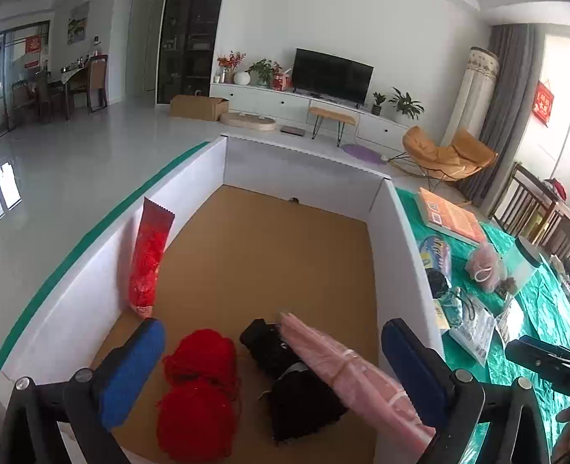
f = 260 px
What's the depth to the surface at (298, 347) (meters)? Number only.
0.177
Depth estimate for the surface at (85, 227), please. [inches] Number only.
42.7
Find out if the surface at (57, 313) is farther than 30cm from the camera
no
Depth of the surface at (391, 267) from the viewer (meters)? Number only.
0.281
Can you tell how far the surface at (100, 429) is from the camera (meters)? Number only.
0.036
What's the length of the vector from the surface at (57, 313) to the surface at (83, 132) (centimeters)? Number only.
312.9
